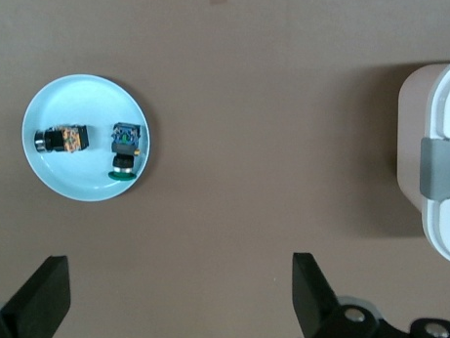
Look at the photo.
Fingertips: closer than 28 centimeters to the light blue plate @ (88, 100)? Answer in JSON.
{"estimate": false}
